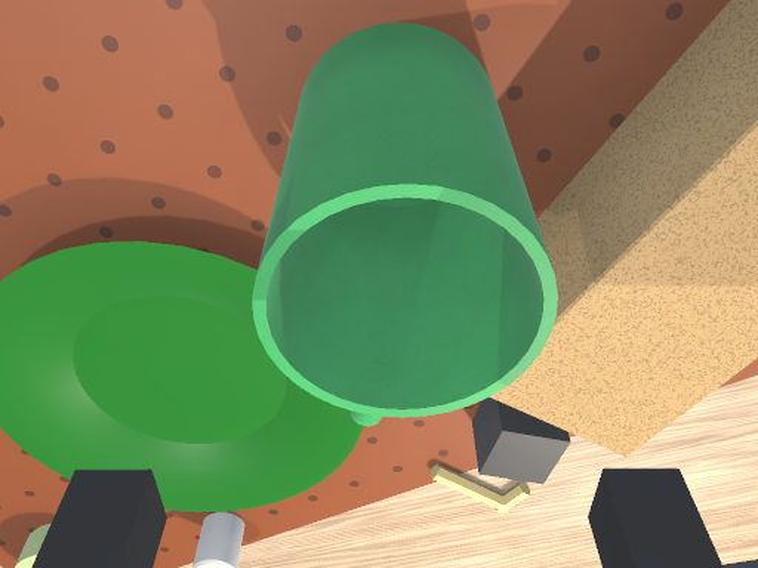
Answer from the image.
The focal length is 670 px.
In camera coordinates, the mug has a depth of 21.5 cm.
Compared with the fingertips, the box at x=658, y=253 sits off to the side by 8.2 cm right.
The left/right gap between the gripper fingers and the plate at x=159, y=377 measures 9.8 cm left.
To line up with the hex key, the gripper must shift right.
